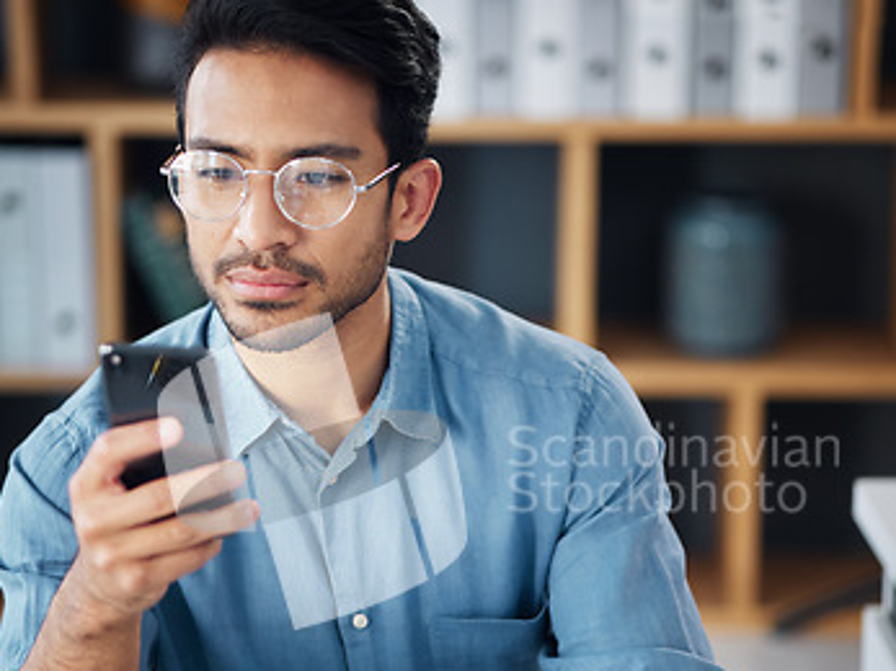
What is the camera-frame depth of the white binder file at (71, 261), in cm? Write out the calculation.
Edges: (64, 149), (71, 371)
True size across the line of sight: about 37.1 cm
Size in the image = sqrt((71 - 64)^2 + (371 - 149)^2) = 222 px
Focal length: about 1780 px
Depth = focal length * true size / size in the image = 1780 * 37.1 / 222 = 297.5 cm
